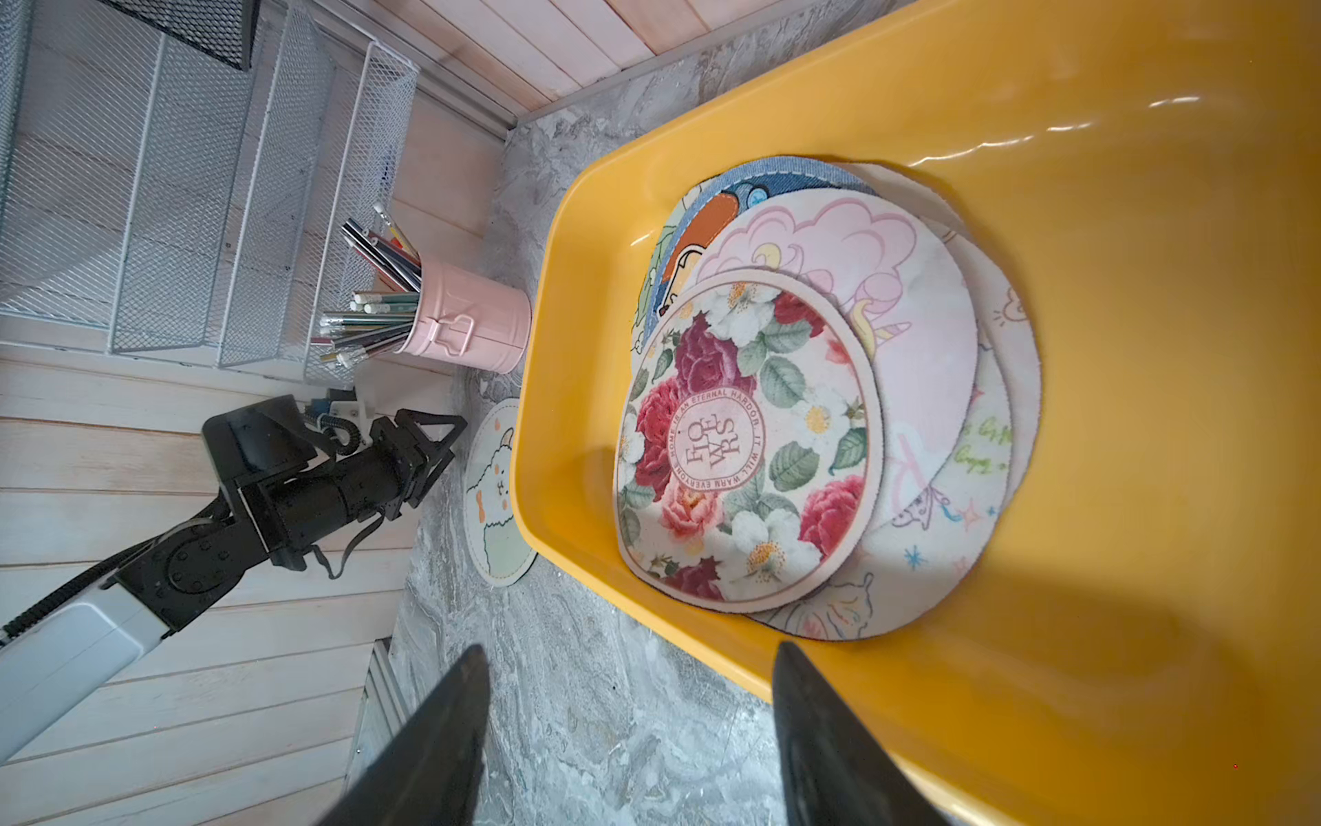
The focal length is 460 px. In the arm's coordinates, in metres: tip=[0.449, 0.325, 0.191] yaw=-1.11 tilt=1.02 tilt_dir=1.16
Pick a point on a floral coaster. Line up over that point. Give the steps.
Floral coaster: pixel (750, 434)
Going straight down, the gripper lands at: (900, 602)
Offset right in the image ≈ -0.062 m
Offset up in the image ≈ 0.075 m
Image right, in the arm's axes = (cos(yaw), sin(yaw)) = (cos(-1.11), sin(-1.11)) = (0.445, -0.896)
Image up, in the arm's axes = (-sin(yaw), cos(yaw)) = (0.896, 0.445)
Move = offset right × image right + offset up × image up = -0.062 × (0.445, -0.896) + 0.075 × (0.896, 0.445) = (0.040, 0.089) m
Target = tip + move = (0.449, 0.325) + (0.040, 0.089) = (0.489, 0.414) m
Distance to move = √(0.040² + 0.089²) = 0.098 m
Lined up already (within 0.02 m)? 0.098 ≥ 0.02, so no
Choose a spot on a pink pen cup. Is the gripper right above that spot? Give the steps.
Pink pen cup: pixel (475, 316)
Going straight down, the gripper lands at: (900, 602)
Offset right in the image ≈ -0.337 m
Offset up in the image ≈ 0.218 m
Image right, in the arm's axes = (cos(yaw), sin(yaw)) = (cos(-1.11), sin(-1.11)) = (0.445, -0.896)
Image up, in the arm's axes = (-sin(yaw), cos(yaw)) = (0.896, 0.445)
Move = offset right × image right + offset up × image up = -0.337 × (0.445, -0.896) + 0.218 × (0.896, 0.445) = (0.045, 0.399) m
Target = tip + move = (0.449, 0.325) + (0.045, 0.399) = (0.494, 0.724) m
Distance to move = √(0.045² + 0.399²) = 0.402 m
Lined up (within 0.02 m)? 0.402 ≥ 0.02, so no
